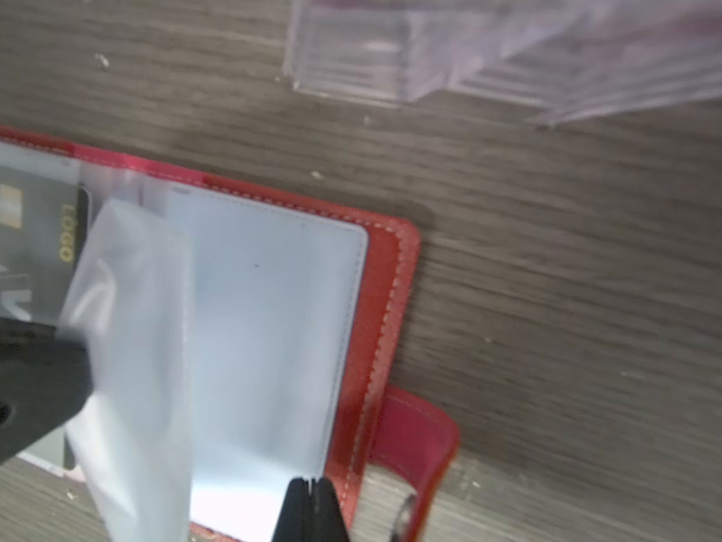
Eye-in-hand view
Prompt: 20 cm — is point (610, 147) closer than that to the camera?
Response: Yes.

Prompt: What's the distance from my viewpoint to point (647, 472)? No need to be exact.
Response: Roughly 10 cm.

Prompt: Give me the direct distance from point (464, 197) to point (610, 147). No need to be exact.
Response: Approximately 3 cm.

